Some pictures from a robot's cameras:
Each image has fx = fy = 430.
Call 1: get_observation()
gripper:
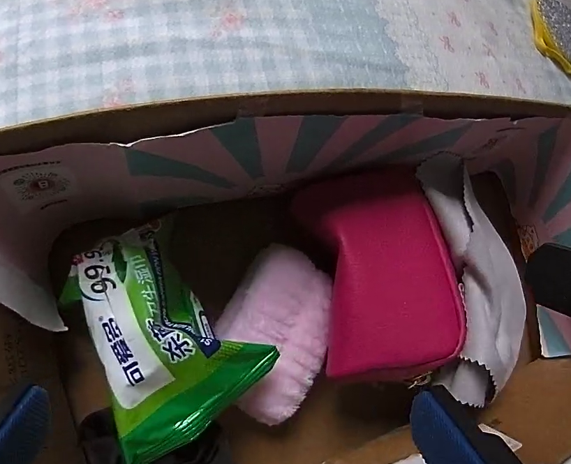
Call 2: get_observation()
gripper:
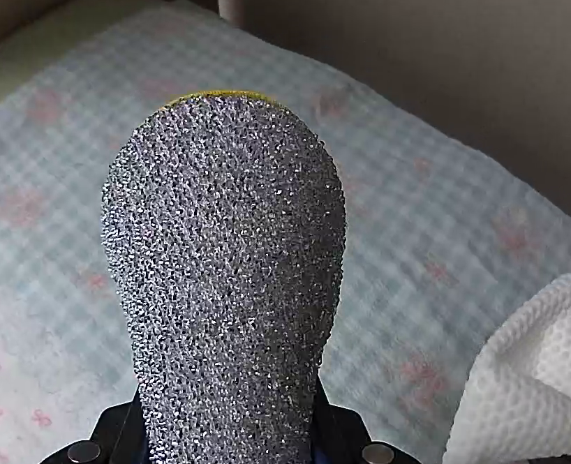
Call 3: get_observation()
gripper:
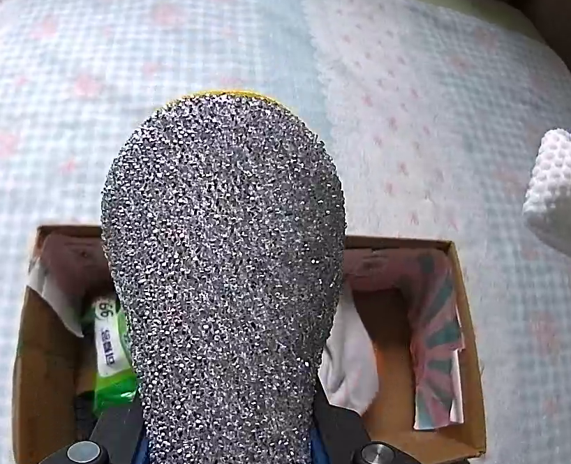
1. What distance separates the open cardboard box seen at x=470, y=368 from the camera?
11.4 in
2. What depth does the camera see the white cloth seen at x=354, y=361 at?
12.1 in
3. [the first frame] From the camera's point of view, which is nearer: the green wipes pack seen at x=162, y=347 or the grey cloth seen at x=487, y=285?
The green wipes pack
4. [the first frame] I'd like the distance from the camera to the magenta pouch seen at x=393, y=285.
7.2 in
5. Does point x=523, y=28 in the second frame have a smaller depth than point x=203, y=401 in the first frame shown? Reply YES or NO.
NO
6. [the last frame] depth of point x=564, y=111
23.4 in
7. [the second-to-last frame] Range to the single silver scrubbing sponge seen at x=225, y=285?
3.2 in
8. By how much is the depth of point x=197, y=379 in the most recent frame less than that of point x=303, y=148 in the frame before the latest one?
0.9 in
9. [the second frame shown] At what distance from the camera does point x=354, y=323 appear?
11.9 in
